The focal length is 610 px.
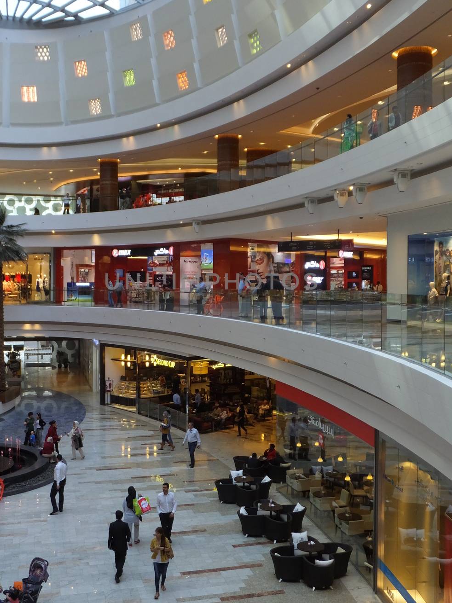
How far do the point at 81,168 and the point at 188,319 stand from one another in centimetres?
1610

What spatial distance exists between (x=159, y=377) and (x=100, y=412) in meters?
3.22

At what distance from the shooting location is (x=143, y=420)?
90.2 feet

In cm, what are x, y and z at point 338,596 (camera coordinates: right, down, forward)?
(221, 580, 1225)

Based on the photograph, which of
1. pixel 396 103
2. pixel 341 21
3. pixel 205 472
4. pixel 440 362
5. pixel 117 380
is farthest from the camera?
pixel 117 380

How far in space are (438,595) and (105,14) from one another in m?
27.4

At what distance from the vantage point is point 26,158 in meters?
31.2

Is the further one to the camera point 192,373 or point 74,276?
point 74,276

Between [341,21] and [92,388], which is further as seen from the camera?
[92,388]

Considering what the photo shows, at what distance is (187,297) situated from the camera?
878 inches

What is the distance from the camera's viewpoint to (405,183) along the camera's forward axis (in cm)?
1342

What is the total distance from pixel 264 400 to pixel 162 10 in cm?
1751

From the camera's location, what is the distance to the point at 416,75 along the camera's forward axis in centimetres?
1490

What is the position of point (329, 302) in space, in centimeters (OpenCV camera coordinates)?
(227, 1, 1341)

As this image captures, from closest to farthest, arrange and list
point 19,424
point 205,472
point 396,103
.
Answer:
point 396,103
point 205,472
point 19,424

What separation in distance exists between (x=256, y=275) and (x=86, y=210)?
10.2 metres

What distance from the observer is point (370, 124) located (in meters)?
14.2

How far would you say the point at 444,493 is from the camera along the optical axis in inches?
400

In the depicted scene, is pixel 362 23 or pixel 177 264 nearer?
pixel 362 23

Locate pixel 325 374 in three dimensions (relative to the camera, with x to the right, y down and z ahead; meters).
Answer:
(2.38, 1.74, 14.65)

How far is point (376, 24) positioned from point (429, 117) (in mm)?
4601

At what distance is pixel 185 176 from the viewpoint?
34024 millimetres

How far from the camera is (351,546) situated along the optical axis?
14033 millimetres
